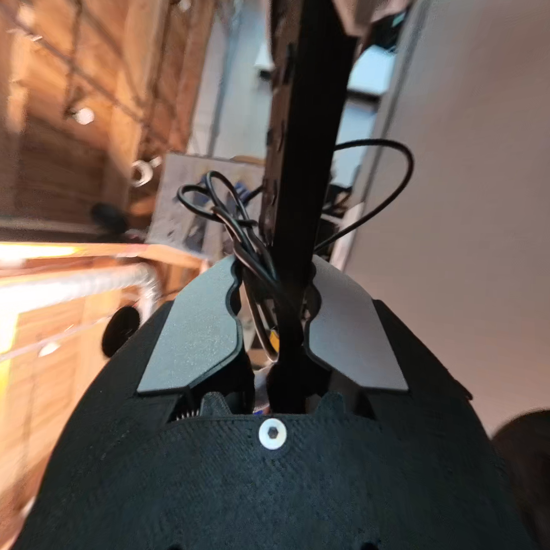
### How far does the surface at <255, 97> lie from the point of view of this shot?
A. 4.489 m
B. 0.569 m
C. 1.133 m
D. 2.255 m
A. 4.489 m

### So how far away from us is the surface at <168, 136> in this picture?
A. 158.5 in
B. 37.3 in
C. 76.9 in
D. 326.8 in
A. 158.5 in

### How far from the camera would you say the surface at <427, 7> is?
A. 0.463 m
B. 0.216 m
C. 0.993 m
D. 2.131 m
A. 0.463 m

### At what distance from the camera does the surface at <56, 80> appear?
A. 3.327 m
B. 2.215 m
B. 2.215 m

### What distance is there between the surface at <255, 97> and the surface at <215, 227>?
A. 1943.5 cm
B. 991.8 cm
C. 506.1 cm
C. 506.1 cm

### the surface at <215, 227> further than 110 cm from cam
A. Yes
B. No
B. No

